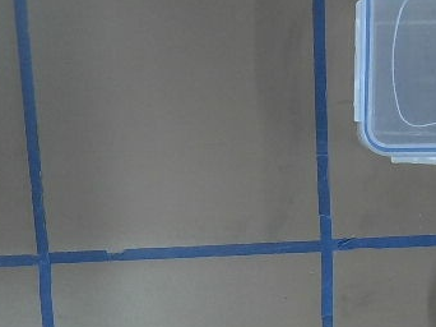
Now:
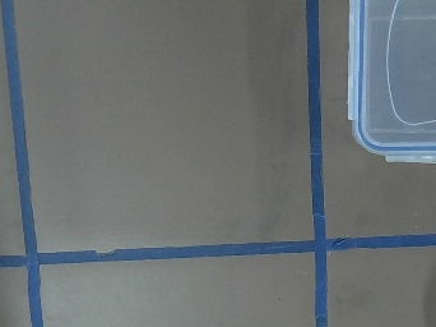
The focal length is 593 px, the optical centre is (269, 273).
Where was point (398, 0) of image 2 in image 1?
[403, 5]
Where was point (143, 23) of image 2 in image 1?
[153, 28]
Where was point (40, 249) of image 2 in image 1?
[51, 249]
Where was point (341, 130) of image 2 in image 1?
[347, 132]
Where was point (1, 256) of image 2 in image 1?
[13, 255]
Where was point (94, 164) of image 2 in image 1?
[105, 165]
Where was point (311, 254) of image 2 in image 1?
[318, 254]
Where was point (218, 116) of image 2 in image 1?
[226, 119]
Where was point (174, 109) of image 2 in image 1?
[183, 111]
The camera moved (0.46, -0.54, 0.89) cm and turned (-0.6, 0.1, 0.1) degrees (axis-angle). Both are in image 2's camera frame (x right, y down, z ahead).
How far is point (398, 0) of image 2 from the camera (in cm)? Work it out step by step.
In image 1: (403, 5)
Lens distortion: small
Corrected for the turn = (403, 5) rotated by (0.6, -0.1, -0.1) degrees = (402, -3)
Shift in x = 402 - 398 = 4 px, too small to triangulate
Depth by eye ≈ 40.5 cm
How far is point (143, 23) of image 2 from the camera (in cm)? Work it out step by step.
In image 1: (153, 28)
Lens distortion: small
Corrected for the turn = (153, 28) rotated by (0.6, -0.1, -0.1) degrees = (151, 21)
Shift in x = 151 - 143 = 8 px, too small to triangulate
Depth by eye ≈ 47.1 cm
